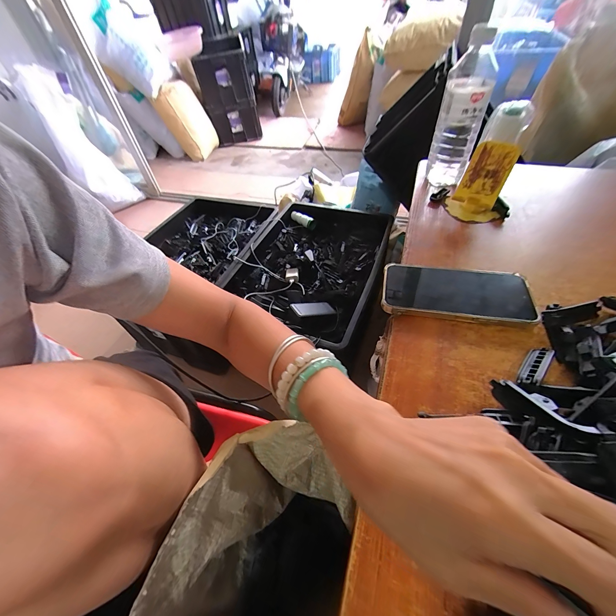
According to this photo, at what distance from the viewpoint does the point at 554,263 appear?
37.6 centimetres

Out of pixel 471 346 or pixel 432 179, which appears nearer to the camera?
pixel 471 346

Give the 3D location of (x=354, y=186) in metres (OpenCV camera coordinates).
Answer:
(0.226, -0.598, 1.362)

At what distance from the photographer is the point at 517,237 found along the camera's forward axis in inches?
16.67

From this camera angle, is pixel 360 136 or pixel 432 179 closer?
pixel 432 179

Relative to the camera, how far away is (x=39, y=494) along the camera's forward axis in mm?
101

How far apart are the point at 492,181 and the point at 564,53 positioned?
102.2 cm

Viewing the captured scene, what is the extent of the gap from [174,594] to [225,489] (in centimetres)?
7.3

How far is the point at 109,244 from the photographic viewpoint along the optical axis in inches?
8.00

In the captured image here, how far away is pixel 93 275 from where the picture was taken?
191 mm

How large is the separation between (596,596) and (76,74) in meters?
2.87

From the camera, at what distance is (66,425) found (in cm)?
11.8

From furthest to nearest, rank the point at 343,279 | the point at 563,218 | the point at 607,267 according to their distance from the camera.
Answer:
the point at 343,279, the point at 563,218, the point at 607,267

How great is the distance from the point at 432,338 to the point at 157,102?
8.936 feet

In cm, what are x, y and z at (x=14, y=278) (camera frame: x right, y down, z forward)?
(-15.4, -1.5, 14.5)

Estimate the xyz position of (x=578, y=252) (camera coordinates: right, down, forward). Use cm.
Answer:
(38.0, -7.9, 39.0)

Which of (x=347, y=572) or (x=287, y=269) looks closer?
(x=347, y=572)

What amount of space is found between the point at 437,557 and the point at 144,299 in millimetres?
242

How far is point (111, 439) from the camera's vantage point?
134 mm

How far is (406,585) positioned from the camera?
0.614 feet

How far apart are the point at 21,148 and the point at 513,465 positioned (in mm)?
307

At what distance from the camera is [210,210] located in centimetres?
117.0

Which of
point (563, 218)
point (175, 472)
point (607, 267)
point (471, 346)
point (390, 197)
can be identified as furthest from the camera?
point (390, 197)
